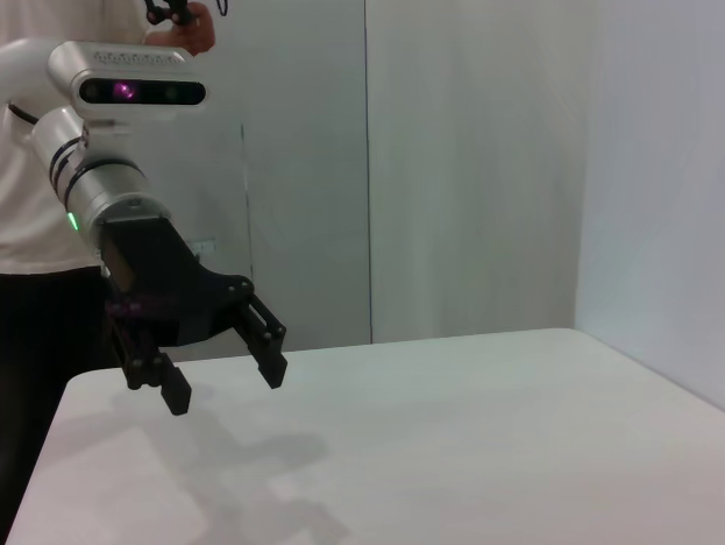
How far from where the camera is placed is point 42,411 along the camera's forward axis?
1.23 meters

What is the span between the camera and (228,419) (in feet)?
2.06

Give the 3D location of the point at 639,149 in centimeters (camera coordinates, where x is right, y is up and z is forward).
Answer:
(28.7, 12.7, 73.1)

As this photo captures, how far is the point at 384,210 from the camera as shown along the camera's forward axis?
172.7 centimetres

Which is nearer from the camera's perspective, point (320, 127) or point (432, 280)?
point (432, 280)

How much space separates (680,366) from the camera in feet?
2.26

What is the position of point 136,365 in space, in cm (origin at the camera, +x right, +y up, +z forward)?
(-11.1, -4.5, 35.0)

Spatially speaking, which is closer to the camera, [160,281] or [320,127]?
[160,281]

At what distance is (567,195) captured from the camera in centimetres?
102.0

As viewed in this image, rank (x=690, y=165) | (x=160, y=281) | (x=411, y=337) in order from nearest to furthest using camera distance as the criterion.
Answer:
(x=160, y=281) < (x=690, y=165) < (x=411, y=337)

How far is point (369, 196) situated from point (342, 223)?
0.10m

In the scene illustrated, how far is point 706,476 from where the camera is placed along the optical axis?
534mm

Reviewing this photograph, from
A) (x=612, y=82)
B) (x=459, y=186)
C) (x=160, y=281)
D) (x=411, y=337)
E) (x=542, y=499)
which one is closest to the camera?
(x=160, y=281)

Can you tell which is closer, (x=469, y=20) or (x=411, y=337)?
(x=469, y=20)

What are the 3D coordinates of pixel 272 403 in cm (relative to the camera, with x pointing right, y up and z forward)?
(-8.3, -12.2, 65.7)

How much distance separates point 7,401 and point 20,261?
270 mm

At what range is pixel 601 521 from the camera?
48.2 cm

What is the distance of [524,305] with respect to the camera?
114.8 centimetres

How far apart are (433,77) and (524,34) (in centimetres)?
33.4

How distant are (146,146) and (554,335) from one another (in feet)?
4.08

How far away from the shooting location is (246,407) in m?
0.65

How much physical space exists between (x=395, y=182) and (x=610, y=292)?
910 millimetres

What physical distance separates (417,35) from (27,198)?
2.715ft
